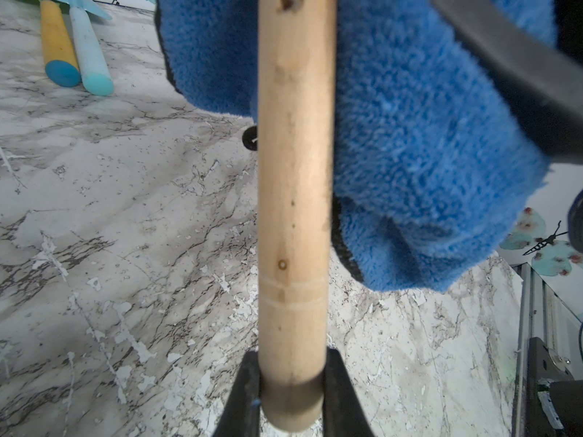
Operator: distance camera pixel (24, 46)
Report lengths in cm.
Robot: 23.6 cm.
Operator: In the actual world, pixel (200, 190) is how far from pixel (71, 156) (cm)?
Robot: 10.7 cm or so.
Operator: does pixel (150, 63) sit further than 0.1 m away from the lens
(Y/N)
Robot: Y.
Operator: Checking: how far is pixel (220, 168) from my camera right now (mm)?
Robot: Somewhere near 273 mm.
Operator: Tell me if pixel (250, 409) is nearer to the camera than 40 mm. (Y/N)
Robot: N.
